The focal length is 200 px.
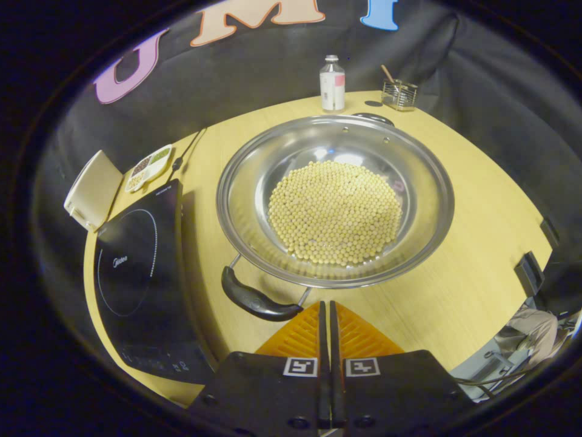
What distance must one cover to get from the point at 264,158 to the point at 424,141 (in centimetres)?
34.7

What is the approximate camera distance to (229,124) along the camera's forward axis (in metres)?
0.482

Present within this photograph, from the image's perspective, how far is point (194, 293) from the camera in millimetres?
229

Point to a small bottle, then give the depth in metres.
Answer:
[332, 84], 0.341 metres

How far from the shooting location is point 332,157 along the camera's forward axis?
0.289 meters

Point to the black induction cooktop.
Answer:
[136, 267]

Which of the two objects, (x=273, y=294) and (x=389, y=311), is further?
(x=273, y=294)

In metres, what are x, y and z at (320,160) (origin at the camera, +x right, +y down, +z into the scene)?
(0.044, -0.104, 0.292)

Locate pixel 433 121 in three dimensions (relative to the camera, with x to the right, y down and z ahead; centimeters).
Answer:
(38.0, -32.2, 36.9)

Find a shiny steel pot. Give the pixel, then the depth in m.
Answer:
(336,200), 0.255 m

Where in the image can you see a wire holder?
[398, 94]

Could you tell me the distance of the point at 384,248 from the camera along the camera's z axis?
0.207 metres

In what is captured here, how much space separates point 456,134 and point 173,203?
65.1 cm

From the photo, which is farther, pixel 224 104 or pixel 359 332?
pixel 224 104

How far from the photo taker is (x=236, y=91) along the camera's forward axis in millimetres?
432

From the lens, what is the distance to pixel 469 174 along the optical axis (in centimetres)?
25.4

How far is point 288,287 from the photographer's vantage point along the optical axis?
8.41 inches

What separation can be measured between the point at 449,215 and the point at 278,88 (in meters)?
0.578

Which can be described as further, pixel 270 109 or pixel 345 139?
pixel 270 109

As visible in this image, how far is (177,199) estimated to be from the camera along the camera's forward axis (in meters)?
0.263

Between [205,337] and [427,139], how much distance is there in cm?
58.1
